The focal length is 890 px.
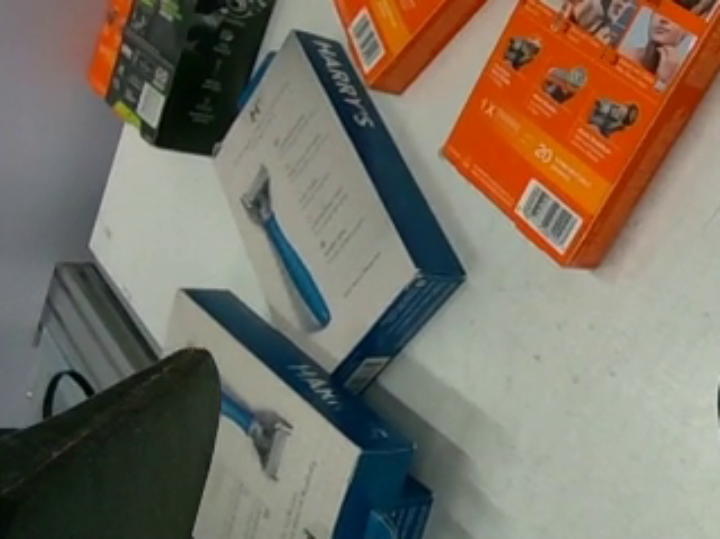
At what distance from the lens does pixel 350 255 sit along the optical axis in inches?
18.33

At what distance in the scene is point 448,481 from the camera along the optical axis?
44.8 centimetres

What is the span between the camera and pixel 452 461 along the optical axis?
0.45 meters

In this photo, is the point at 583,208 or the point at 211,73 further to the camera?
the point at 211,73

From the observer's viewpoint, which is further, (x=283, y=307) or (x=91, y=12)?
(x=91, y=12)

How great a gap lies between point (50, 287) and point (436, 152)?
20.65 inches

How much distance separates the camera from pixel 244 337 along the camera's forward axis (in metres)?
0.49

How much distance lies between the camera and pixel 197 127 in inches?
24.41

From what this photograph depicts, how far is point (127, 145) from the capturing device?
77.2 cm

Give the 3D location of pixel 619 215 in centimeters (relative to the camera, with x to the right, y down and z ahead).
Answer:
(11.0, -2.3, 36.5)

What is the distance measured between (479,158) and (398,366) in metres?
0.13

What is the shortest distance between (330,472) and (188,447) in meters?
0.28

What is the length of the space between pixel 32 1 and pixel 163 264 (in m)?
0.24

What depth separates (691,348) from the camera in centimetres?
34.5

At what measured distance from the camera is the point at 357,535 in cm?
41.5

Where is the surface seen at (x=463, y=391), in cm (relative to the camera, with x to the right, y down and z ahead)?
(5.2, 6.1, 44.4)

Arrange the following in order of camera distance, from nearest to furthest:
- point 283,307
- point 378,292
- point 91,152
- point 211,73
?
point 378,292 → point 283,307 → point 211,73 → point 91,152

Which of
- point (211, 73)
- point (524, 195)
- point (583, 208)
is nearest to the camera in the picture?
point (583, 208)

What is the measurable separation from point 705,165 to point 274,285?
262 millimetres

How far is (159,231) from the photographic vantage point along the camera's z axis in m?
0.71

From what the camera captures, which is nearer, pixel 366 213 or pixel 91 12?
pixel 366 213

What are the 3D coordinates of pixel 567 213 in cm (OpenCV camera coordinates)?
(8.8, -2.4, 36.8)

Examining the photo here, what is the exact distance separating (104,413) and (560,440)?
1.013 feet
